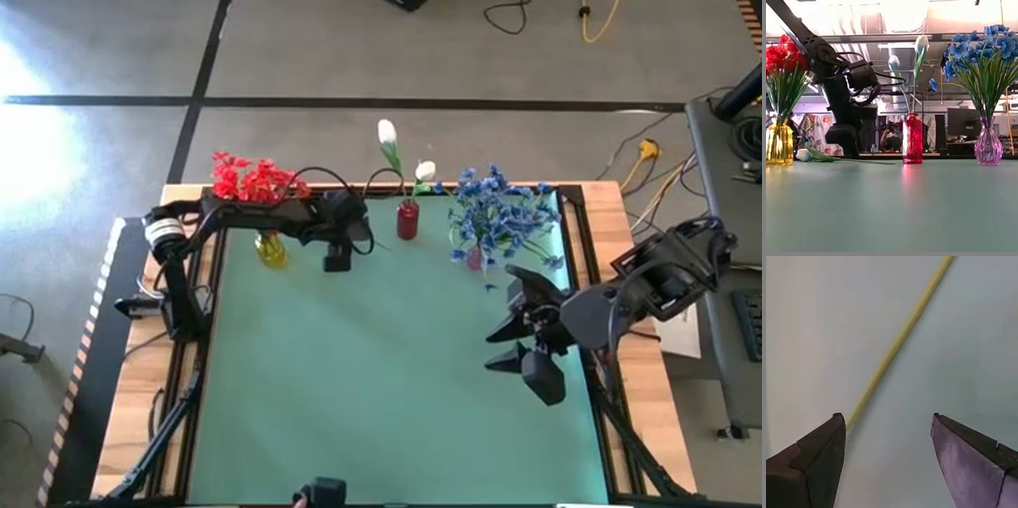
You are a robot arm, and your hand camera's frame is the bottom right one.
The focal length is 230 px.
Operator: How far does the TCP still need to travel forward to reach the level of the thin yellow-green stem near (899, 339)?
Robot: ~2.8 centimeters.
